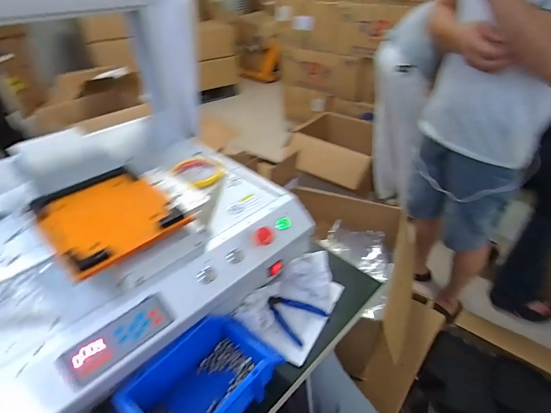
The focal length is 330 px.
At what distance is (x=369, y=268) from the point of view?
101.8 cm

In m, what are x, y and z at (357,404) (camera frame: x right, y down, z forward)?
(0.155, 0.374, 0.604)

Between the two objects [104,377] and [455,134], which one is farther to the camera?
[455,134]

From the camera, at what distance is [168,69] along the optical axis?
77.9 centimetres

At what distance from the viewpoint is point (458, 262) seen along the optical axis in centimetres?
133.4

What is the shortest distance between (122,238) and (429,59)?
137.4cm

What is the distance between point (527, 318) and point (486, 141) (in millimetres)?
992

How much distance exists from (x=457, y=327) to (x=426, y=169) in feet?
1.801

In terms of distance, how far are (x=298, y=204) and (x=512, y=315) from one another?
1413 millimetres

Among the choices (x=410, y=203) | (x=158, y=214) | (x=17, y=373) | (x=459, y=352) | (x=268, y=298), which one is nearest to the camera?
(x=17, y=373)

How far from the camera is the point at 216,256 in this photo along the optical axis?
1.608 feet

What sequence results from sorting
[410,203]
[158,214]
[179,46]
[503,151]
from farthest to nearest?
[410,203] > [503,151] > [179,46] > [158,214]

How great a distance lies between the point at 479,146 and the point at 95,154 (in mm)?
1012

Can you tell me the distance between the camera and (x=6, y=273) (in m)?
0.482

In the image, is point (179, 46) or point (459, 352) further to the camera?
point (459, 352)

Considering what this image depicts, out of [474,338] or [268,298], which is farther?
[474,338]

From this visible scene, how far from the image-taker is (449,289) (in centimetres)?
137.5

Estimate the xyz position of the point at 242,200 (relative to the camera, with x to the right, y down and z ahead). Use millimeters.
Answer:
(-56, -11, 590)

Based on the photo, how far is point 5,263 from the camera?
0.495m

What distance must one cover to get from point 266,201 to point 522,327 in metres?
1.494

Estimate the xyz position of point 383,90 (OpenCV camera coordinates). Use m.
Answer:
(0.597, -0.642, 1.757)

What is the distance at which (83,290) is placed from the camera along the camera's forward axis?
44.2 centimetres

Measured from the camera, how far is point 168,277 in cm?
46.2
